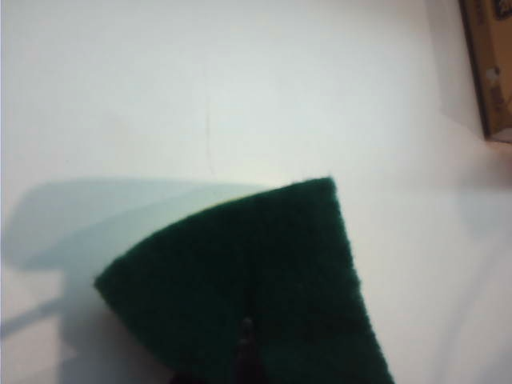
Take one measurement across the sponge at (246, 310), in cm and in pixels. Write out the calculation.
True size ≈ 5.8 cm
Edge pixels: (141, 342), (357, 278)
Apparent size = √((357 - 141)² + (342 - 278)²) = 225 px
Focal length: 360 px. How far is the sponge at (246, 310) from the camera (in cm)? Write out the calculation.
Distance = focal length × true size / apparent size = 360 × 5.8 / 225 = 9.3 cm
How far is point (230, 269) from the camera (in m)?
0.093
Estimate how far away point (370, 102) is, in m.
0.159
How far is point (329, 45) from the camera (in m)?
0.155
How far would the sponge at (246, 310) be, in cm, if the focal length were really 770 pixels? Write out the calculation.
Distance = focal length × true size / apparent size = 770 × 5.8 / 225 = 19.8 cm
